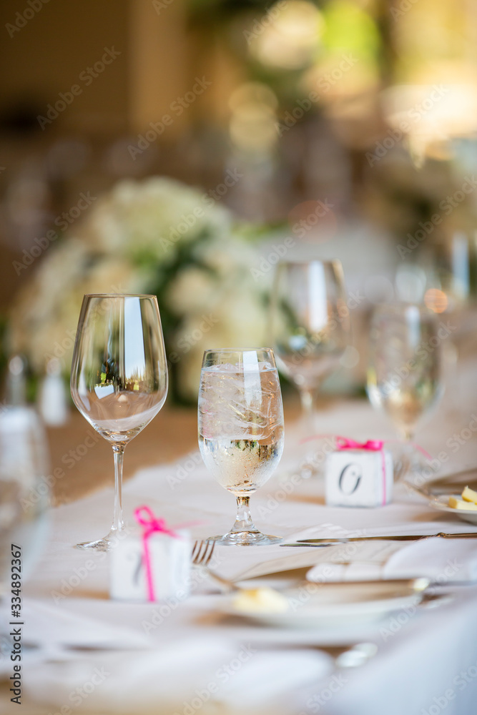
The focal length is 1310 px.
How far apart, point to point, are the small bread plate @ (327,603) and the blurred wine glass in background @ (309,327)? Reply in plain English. A straight line from the small bread plate @ (327,603) to the blurred wine glass in background @ (309,327) would be 0.61 m long.
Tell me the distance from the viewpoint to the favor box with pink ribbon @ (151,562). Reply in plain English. In camera coordinates, the favor box with pink ribbon @ (151,562) has a depth of 0.99 m.
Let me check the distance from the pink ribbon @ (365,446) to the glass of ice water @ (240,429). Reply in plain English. Going straight from the pink ribbon @ (365,446) to the glass of ice water @ (240,429) covers 0.25 m.
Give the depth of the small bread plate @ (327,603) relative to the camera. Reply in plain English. From where the picture was taken, the small bread plate @ (327,603) is about 0.96 m away.
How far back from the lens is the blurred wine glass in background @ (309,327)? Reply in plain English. The distance between the lens and the blurred wine glass in background @ (309,327) is 1.54 m.
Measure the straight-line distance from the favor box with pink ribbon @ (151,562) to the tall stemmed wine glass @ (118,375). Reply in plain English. The distance separating the favor box with pink ribbon @ (151,562) and the tall stemmed wine glass @ (118,375) is roughly 0.22 m.
